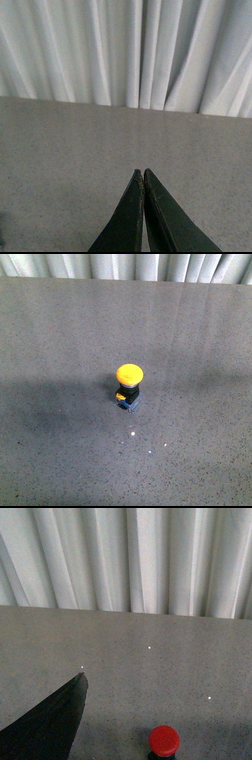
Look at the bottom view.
By how much should the gripper move forward to bring its tips level with the button located at [164, 740]?
[A] 7.7 cm
[B] 4.9 cm
[C] 3.1 cm
Answer: A
In the picture from the camera on the wrist, what's the up/down difference between the button located at [164, 740] and the gripper's direction line?
[A] down by 16.4 cm
[B] up by 16.4 cm
Answer: A
